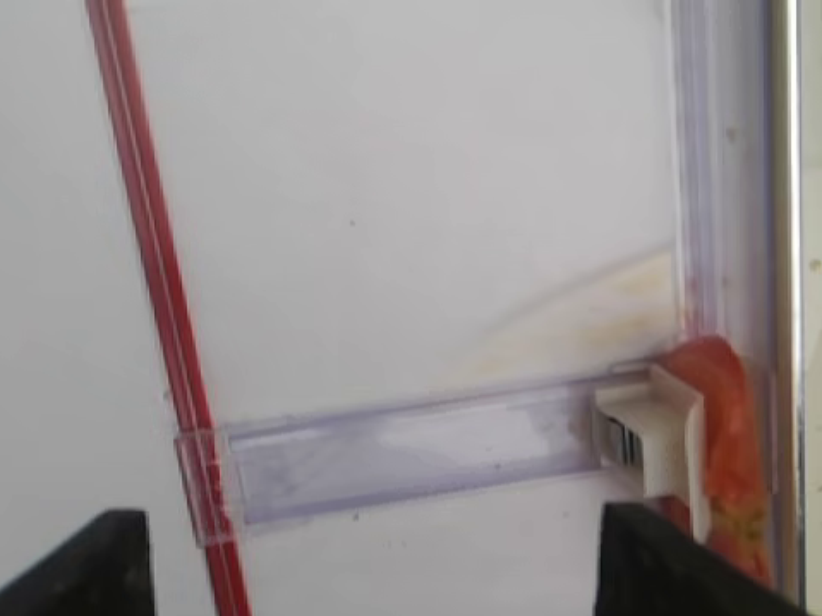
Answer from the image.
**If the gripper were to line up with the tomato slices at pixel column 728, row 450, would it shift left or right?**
Right

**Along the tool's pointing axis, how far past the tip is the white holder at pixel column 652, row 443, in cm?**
10.5 centimetres

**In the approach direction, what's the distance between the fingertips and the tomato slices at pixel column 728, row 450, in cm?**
9.5 centimetres

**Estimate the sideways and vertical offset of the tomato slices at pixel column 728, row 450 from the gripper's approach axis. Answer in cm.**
9.3 centimetres to the right, 3.0 centimetres down

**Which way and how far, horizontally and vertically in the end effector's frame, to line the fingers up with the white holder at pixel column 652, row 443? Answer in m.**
0.077 metres to the right, 0.033 metres down

